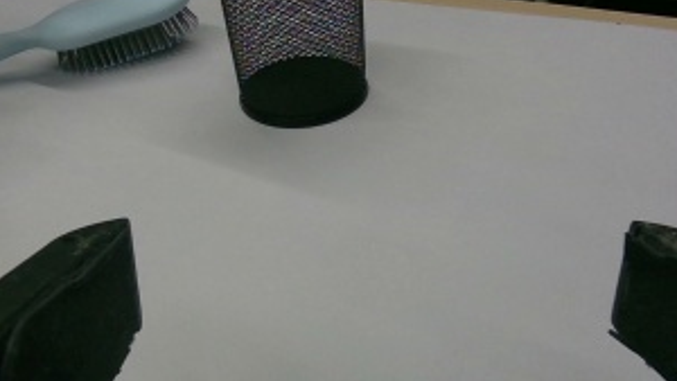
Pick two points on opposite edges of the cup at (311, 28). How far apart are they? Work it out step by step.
True span ~ 7.4 cm
Endpoints: (228, 32), (361, 26)
Apparent span = sqrt((361 - 228)**2 + (32 - 26)**2) = 133 px
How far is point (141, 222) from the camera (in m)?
0.239
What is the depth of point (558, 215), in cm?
22.1
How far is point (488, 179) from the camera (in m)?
0.243
